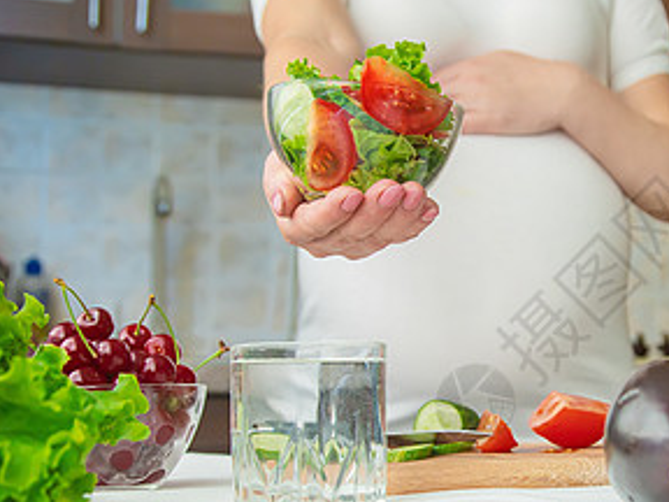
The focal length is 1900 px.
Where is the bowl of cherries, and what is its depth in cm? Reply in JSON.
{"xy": [154, 379], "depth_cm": 118.8}
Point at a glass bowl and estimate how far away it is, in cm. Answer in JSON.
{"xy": [349, 138], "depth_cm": 127.6}
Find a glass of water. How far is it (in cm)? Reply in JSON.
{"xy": [310, 426], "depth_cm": 106.0}
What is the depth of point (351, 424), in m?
1.068
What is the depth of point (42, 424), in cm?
93.4
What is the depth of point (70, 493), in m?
0.944
